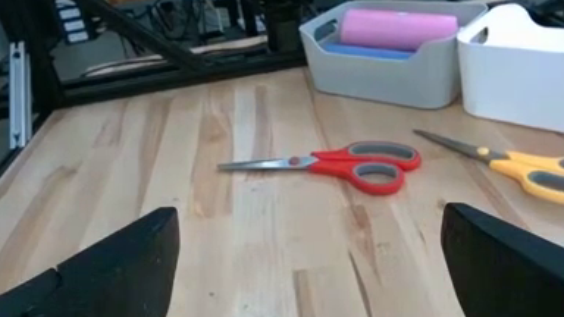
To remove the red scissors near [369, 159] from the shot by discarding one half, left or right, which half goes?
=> right
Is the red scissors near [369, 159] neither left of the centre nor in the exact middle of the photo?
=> yes
